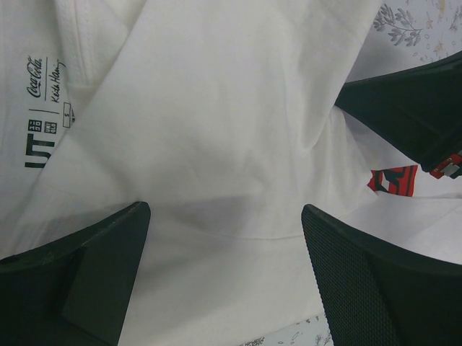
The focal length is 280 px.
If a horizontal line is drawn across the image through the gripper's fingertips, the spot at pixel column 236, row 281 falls below it.
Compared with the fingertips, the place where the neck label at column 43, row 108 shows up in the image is higher.
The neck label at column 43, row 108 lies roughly 3.7 inches from the fingertips.
